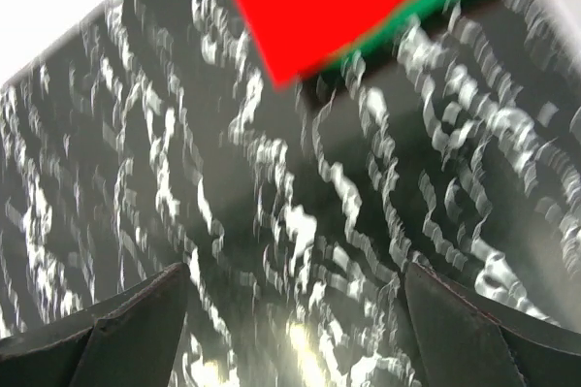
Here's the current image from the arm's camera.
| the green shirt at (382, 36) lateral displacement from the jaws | 74 millimeters right |
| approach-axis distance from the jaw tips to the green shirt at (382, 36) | 256 millimeters |
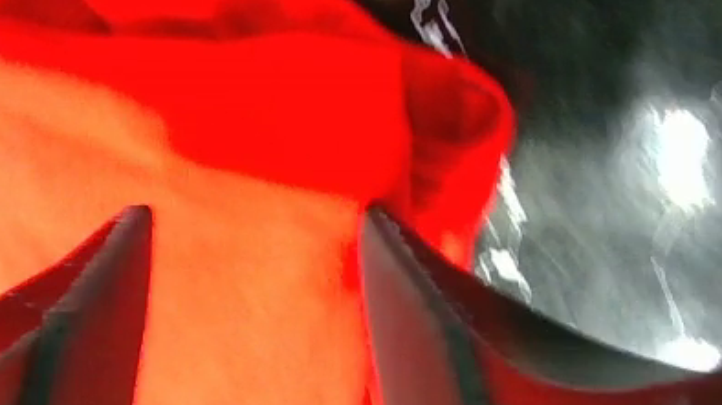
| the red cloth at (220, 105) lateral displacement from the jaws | 7 millimeters left |
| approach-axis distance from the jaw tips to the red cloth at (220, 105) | 24 millimeters |
